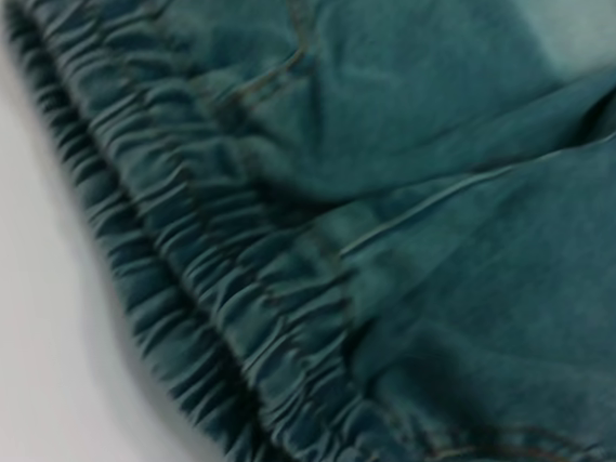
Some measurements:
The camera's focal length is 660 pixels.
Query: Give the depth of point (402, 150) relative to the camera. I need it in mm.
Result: Roughly 254 millimeters
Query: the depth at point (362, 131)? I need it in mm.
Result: Roughly 248 millimeters
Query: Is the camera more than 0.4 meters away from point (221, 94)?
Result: No
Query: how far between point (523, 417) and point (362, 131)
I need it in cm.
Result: Roughly 12.1 centimeters
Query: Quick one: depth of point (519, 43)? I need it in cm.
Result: Roughly 33.6 centimeters
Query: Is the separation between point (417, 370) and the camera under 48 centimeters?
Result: Yes
